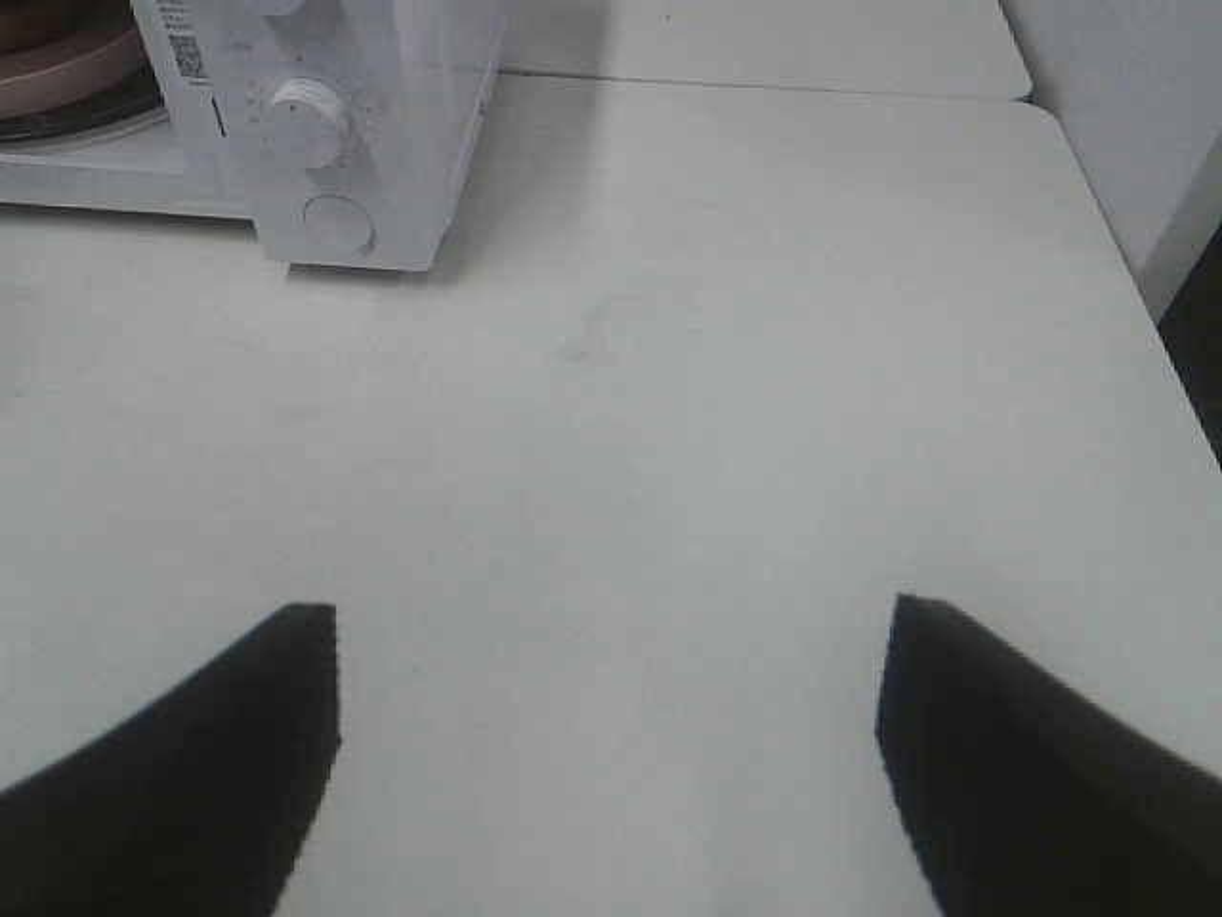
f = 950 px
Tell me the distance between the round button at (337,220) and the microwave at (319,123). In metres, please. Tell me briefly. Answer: roughly 0.068 m
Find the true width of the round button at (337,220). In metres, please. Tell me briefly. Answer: roughly 0.036 m
